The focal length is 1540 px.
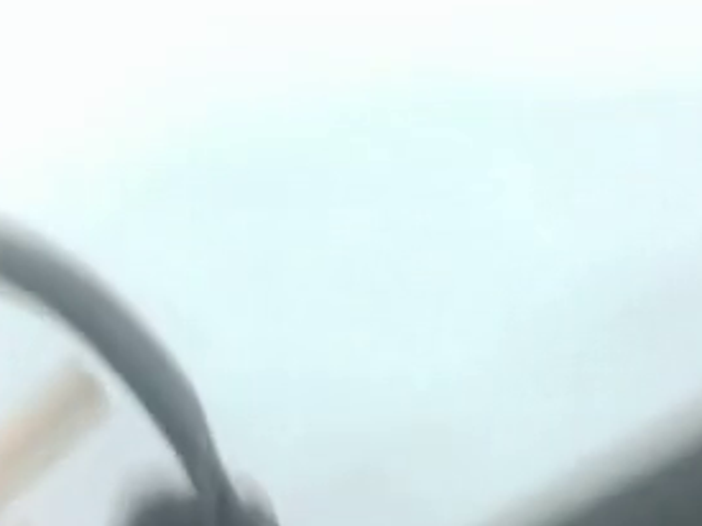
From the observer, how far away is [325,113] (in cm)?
39.9

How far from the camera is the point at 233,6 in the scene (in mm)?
391

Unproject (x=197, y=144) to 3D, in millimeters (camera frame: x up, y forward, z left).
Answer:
(31, 398, 39)

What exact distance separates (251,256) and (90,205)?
44mm

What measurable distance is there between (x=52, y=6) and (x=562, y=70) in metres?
0.131

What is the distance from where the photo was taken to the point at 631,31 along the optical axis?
1.320 feet

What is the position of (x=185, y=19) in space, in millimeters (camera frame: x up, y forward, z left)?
(61, 390, 42)

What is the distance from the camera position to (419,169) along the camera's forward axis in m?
0.405

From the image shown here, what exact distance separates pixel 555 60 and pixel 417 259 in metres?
0.062

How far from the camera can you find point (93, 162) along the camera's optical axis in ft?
1.299

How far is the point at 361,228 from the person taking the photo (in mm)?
407

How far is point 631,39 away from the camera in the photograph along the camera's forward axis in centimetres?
40.3

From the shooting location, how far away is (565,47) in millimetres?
401

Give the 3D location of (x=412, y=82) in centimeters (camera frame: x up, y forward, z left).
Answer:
(4.6, 39.9, -1.6)

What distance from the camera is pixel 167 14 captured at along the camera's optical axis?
1.278ft
